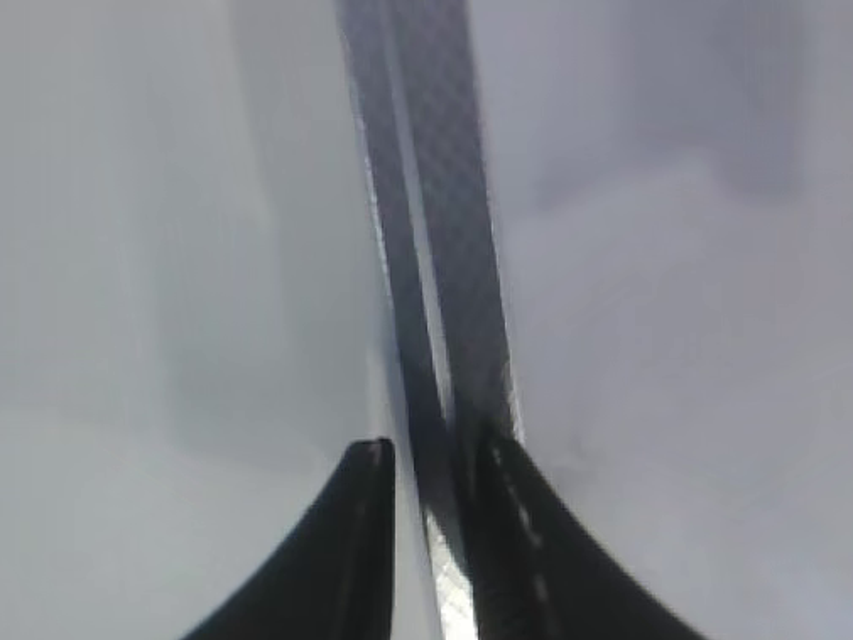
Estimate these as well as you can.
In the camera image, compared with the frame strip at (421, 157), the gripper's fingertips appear lower.
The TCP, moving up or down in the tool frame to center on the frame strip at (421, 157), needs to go 5 centimetres up.
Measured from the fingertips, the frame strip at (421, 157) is 5 centimetres away.
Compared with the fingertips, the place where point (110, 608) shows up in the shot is lower.
